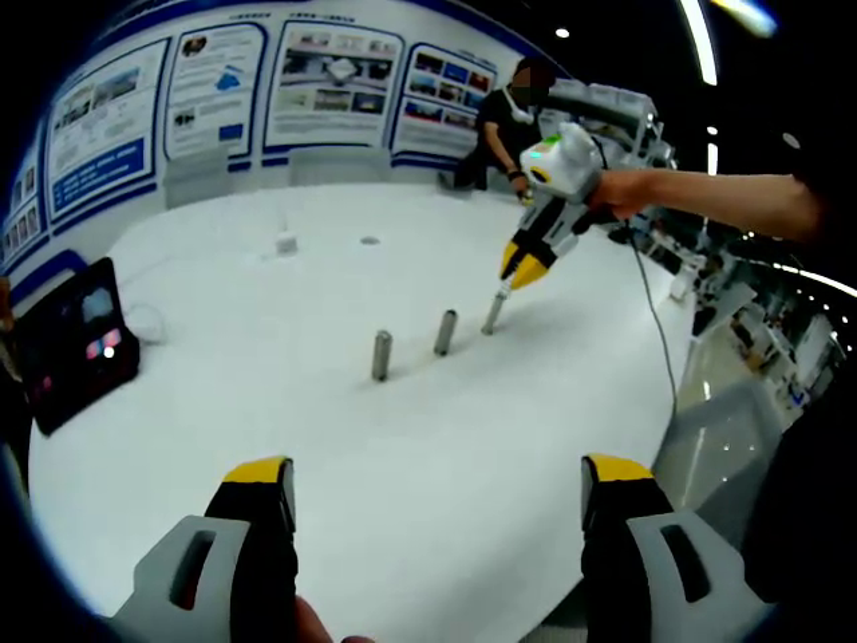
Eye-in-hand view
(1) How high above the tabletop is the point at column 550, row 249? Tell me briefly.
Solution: Its height is 0.138 m.
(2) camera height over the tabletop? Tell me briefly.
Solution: It's 0.219 m up.
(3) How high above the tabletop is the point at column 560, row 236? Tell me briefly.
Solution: It's 0.156 m up.
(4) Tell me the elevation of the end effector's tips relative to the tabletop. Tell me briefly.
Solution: I'd estimate 0.104 m.
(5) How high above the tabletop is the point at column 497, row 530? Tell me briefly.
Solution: Its height is 0.000 m.
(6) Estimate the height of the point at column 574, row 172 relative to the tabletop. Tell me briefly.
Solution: Its height is 0.228 m.
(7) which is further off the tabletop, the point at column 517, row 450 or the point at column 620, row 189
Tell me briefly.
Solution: It's the point at column 620, row 189.
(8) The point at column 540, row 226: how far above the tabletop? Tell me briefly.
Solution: It's 0.152 m up.
